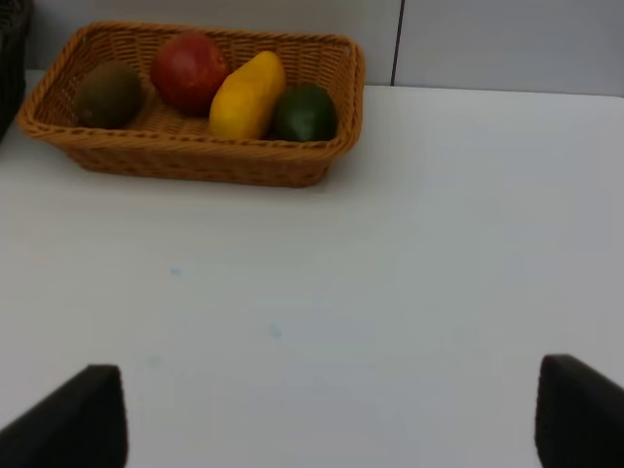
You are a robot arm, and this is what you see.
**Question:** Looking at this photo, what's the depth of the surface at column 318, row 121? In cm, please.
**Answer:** 53.4 cm

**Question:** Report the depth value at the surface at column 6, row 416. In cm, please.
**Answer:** 9.5 cm

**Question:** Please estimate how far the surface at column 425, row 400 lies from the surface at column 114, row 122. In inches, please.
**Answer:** 15.1 in

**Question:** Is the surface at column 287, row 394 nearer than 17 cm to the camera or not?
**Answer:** No

